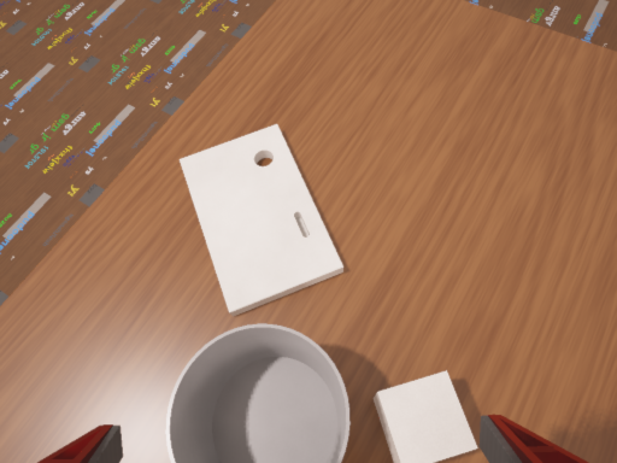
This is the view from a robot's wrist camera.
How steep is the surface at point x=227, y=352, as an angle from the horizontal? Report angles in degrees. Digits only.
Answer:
85
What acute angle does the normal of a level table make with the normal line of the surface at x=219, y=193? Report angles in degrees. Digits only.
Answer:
0
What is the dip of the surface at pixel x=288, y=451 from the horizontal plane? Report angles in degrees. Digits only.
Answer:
0
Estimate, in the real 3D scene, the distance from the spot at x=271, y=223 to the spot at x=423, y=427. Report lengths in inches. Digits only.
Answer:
6.3
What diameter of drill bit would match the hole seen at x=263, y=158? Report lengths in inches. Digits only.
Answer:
0.6
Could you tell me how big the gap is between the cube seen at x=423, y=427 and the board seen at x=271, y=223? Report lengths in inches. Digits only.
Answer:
3.2
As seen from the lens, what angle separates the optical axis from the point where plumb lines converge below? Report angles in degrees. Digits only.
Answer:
25
